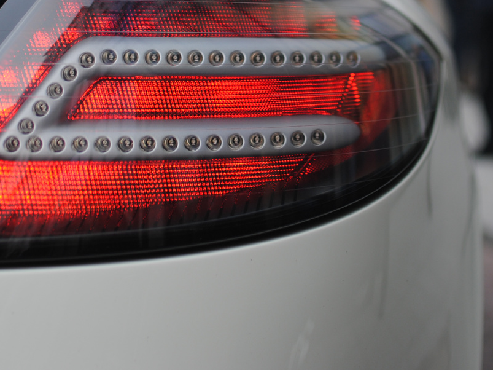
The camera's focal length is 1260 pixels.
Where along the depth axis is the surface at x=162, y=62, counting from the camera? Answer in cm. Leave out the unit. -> 74.8
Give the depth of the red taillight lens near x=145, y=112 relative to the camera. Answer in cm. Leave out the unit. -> 74.1
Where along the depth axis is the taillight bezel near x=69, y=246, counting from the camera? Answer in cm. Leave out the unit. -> 72.2
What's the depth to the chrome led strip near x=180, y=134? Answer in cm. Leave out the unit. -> 74.4
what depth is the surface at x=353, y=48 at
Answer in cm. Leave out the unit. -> 80.5
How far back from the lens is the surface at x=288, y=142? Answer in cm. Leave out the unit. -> 76.5
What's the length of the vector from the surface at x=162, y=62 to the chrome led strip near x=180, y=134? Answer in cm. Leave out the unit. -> 4.5
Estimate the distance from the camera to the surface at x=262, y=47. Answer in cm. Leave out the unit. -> 76.8
